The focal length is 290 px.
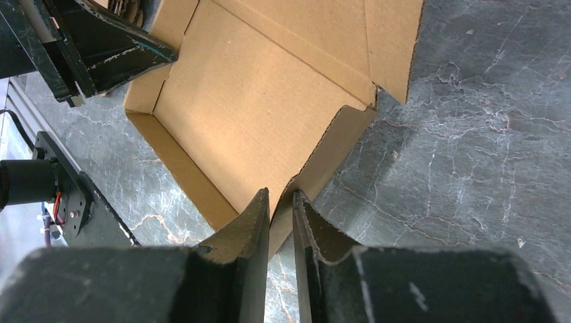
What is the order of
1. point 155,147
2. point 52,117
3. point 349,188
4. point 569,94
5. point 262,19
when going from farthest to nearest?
point 52,117
point 155,147
point 262,19
point 349,188
point 569,94

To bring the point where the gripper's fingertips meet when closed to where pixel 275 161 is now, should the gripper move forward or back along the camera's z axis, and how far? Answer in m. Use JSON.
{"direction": "forward", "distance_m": 0.066}

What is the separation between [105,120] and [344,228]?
33.3 cm

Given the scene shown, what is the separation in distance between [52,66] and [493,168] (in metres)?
0.277

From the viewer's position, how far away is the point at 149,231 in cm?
31.7

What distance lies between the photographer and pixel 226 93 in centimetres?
24.3

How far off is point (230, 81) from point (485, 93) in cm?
17.6

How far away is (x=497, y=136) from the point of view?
5.70 inches

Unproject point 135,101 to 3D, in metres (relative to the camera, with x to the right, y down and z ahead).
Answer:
(-0.147, -0.060, 0.286)

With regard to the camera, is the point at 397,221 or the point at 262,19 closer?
the point at 397,221

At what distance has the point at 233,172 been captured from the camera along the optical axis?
9.41 inches

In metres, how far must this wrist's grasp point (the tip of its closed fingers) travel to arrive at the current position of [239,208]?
0.091

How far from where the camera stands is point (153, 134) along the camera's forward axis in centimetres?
27.2

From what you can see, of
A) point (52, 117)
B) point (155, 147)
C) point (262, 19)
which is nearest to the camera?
point (262, 19)

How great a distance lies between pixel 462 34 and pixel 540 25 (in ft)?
0.101

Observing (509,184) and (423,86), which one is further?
(423,86)

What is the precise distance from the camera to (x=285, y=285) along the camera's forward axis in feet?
0.714

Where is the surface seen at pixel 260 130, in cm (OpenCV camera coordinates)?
(-1.8, -2.5, 22.4)

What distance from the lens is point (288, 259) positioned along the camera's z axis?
0.705ft

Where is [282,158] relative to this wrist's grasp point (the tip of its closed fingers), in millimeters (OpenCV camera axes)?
(0, -20, 63)

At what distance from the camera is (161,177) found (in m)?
0.302

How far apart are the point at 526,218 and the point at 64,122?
1.799 ft

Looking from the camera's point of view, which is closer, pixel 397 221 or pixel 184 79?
pixel 397 221

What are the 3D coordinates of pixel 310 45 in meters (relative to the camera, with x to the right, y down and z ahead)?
(0.018, -0.077, 0.192)

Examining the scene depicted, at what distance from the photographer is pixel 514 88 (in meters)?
0.140

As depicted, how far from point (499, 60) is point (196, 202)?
0.212 metres

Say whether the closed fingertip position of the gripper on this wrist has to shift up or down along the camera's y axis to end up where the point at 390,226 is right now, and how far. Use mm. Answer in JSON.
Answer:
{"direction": "down", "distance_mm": 22}
